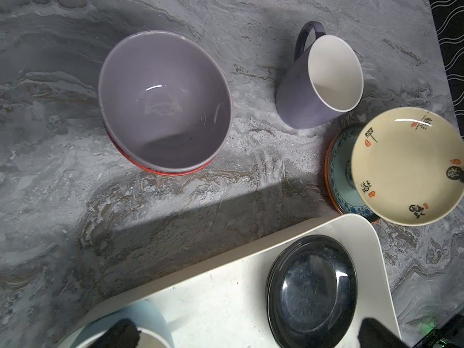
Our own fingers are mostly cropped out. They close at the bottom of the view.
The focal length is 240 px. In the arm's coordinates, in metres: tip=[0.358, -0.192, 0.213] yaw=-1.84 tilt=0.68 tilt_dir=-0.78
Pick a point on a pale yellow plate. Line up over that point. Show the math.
Pale yellow plate: pixel (410, 160)
Going straight down, the gripper lands at: (191, 272)
Offset right in the image ≈ 0.305 m
Offset up in the image ≈ 0.128 m
Image right, in the arm's axes = (cos(yaw), sin(yaw)) = (cos(-1.84), sin(-1.84)) = (-0.266, -0.964)
Image up, in the arm's axes = (-sin(yaw), cos(yaw)) = (0.964, -0.266)
Move = offset right * image right + offset up * image up = 0.305 * (-0.266, -0.964) + 0.128 * (0.964, -0.266) = (0.042, -0.328) m
New position = tip + move = (0.358, -0.192) + (0.042, -0.328) = (0.400, -0.520) m
Length of the move = sqrt(0.042^2 + (-0.328)^2) = 0.331 m
Lined up before moving (within 0.02 m)? 0.331 >= 0.02, so no
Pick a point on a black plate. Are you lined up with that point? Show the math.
Black plate: pixel (312, 286)
Going straight down, the gripper lands at: (191, 272)
Offset right in the image ≈ 0.174 m
Offset up in the image ≈ -0.037 m
Image right, in the arm's axes = (cos(yaw), sin(yaw)) = (cos(-1.84), sin(-1.84)) = (-0.266, -0.964)
Image up, in the arm's axes = (-sin(yaw), cos(yaw)) = (0.964, -0.266)
Move = offset right * image right + offset up * image up = 0.174 * (-0.266, -0.964) + (-0.037) * (0.964, -0.266) = (-0.082, -0.158) m
New position = tip + move = (0.358, -0.192) + (-0.082, -0.158) = (0.276, -0.350) m
Length of the move = sqrt((-0.082)^2 + (-0.158)^2) = 0.178 m
Lined up (within 0.02 m)? 0.178 >= 0.02, so no
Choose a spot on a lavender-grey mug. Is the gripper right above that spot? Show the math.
Lavender-grey mug: pixel (330, 73)
Going straight down, the gripper lands at: (191, 272)
Offset right in the image ≈ 0.187 m
Offset up in the image ≈ 0.236 m
Image right, in the arm's axes = (cos(yaw), sin(yaw)) = (cos(-1.84), sin(-1.84)) = (-0.266, -0.964)
Image up, in the arm's axes = (-sin(yaw), cos(yaw)) = (0.964, -0.266)
Move = offset right * image right + offset up * image up = 0.187 * (-0.266, -0.964) + 0.236 * (0.964, -0.266) = (0.178, -0.243) m
New position = tip + move = (0.358, -0.192) + (0.178, -0.243) = (0.536, -0.435) m
Length of the move = sqrt(0.178^2 + (-0.243)^2) = 0.301 m
Lined up (within 0.02 m)? 0.301 >= 0.02, so no
